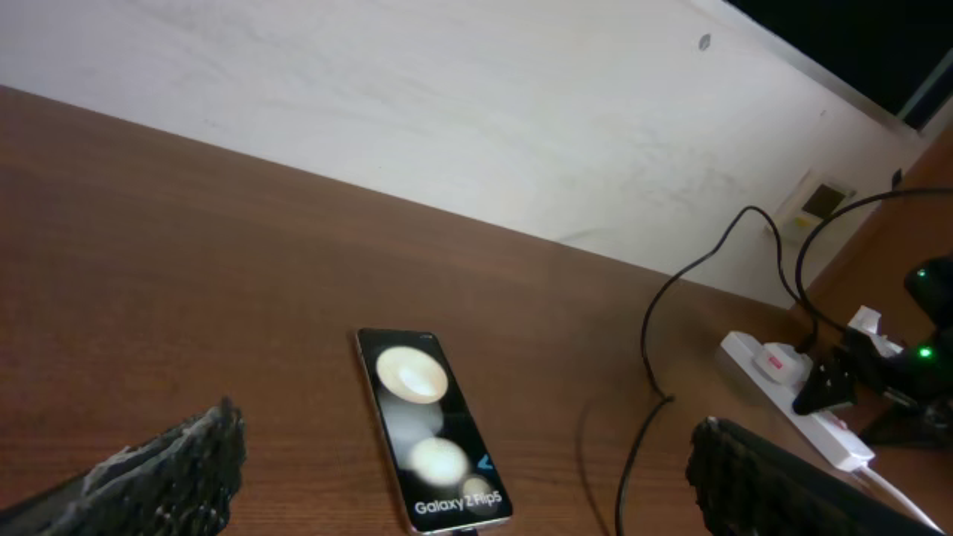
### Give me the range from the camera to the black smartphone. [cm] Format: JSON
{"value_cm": 30.0}

